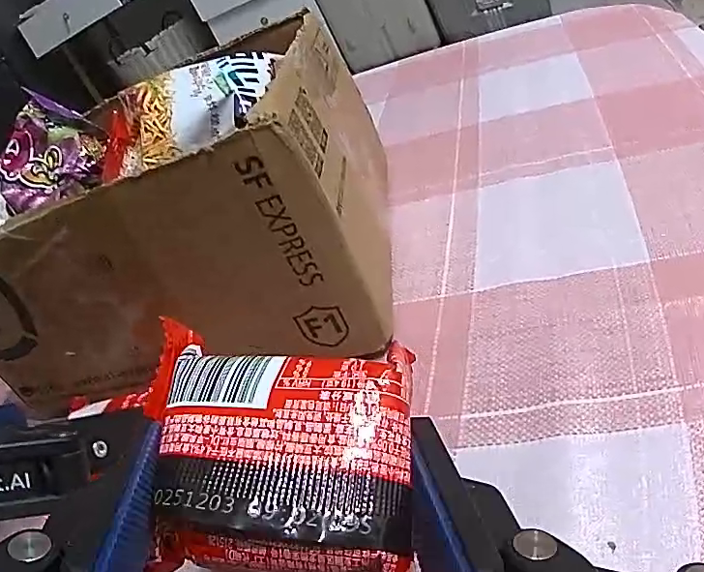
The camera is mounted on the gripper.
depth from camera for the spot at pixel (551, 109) 0.389 m
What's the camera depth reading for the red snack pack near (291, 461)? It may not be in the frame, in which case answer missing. 0.102 m
